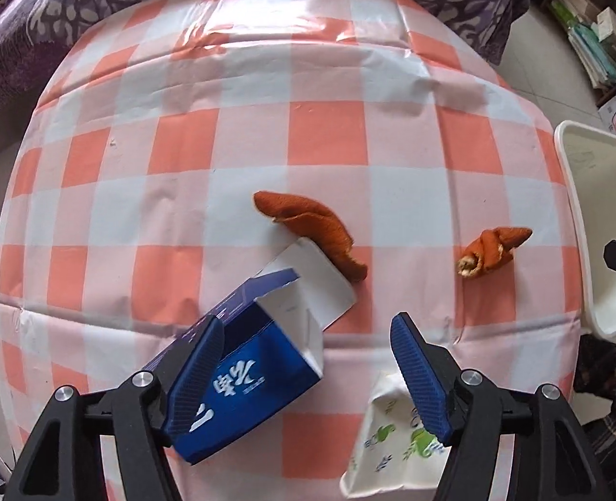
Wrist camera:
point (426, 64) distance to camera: 20.4 centimeters
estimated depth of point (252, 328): 14.7 centimeters
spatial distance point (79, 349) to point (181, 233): 14.4 centimeters
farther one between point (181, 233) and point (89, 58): Point (89, 58)
